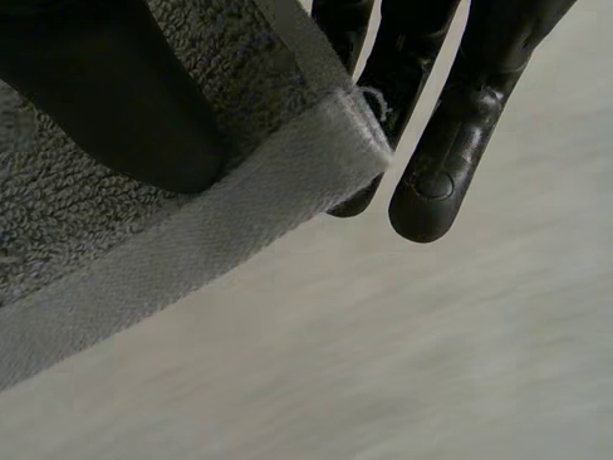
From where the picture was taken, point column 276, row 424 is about 36.4 centimeters away.
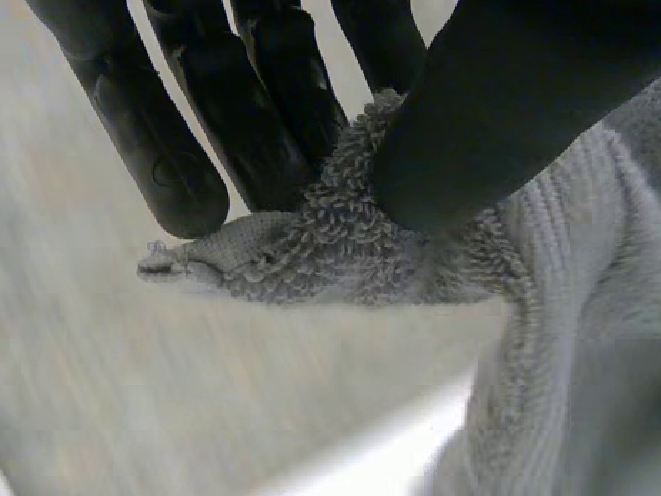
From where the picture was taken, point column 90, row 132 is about 56.0 centimeters away.
